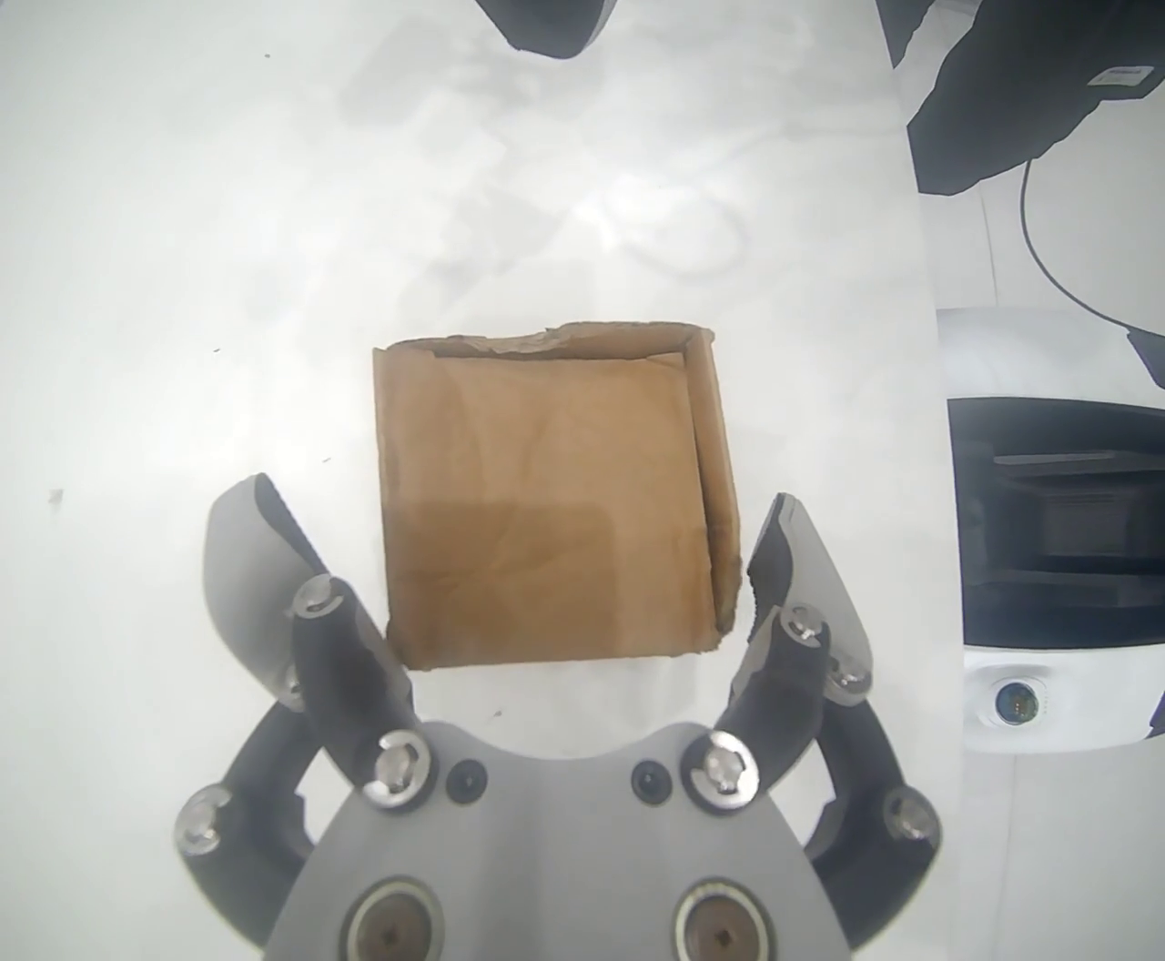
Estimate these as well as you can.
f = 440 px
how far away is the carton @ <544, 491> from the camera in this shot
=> 0.108 metres.
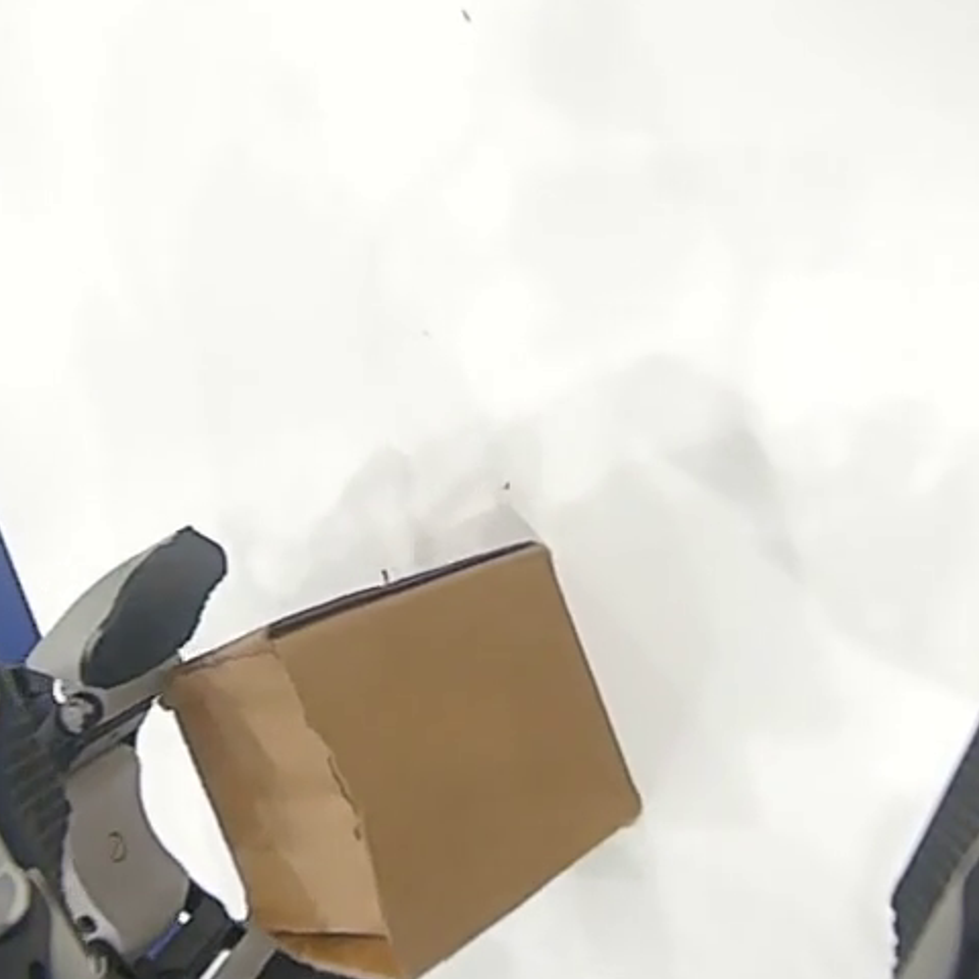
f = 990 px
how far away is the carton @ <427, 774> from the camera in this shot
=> 0.229 metres.
